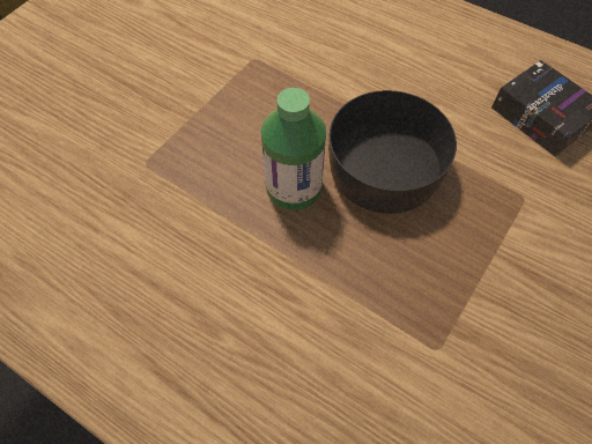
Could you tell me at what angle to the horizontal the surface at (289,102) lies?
0 degrees

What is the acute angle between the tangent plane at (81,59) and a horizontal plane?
0 degrees

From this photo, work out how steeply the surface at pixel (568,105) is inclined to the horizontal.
0 degrees

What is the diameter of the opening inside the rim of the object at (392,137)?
13.6 centimetres

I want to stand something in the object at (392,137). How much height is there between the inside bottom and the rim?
5.2 centimetres

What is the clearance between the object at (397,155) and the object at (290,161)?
0.9 centimetres

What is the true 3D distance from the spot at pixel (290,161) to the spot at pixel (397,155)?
17.1 centimetres

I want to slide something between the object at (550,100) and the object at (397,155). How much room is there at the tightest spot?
10.1 centimetres

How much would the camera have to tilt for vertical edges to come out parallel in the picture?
60 degrees

